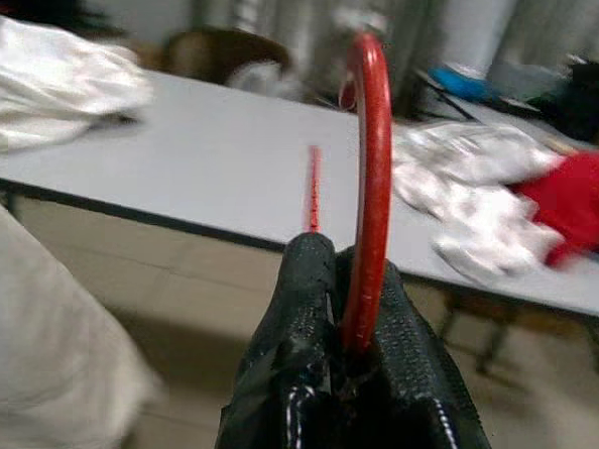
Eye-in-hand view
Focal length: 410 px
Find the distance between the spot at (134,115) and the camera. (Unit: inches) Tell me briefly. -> Depth: 26.0 inches.
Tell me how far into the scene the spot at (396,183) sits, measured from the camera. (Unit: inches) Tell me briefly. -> 24.0 inches or so.
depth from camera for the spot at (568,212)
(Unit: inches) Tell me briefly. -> Roughly 20.3 inches.
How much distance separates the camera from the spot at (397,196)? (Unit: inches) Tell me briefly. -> 23.0 inches from the camera.
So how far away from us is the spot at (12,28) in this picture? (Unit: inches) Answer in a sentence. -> The spot at (12,28) sits about 21.2 inches away.
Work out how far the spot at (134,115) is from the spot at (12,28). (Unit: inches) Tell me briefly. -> Just about 7.4 inches.
